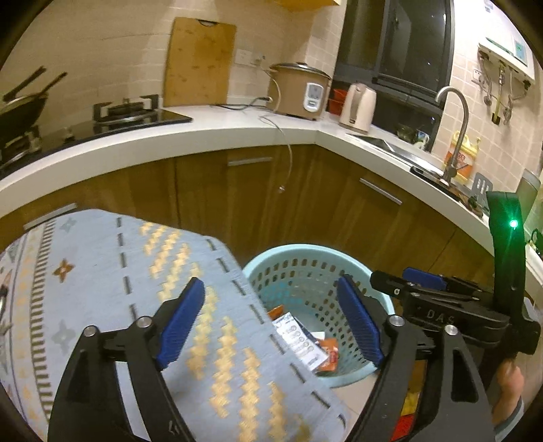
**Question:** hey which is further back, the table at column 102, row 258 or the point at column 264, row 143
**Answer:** Farther: the point at column 264, row 143

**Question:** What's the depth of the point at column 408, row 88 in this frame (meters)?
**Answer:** Somewhere near 0.756 m.

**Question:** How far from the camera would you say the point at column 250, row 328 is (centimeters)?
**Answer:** It's 19.3 cm away.

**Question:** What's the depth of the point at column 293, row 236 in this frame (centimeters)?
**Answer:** That's 88.2 cm.

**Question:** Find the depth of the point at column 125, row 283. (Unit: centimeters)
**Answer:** 19.1 cm.

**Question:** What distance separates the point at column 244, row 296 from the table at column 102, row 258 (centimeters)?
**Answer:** The distance is about 19.6 cm.

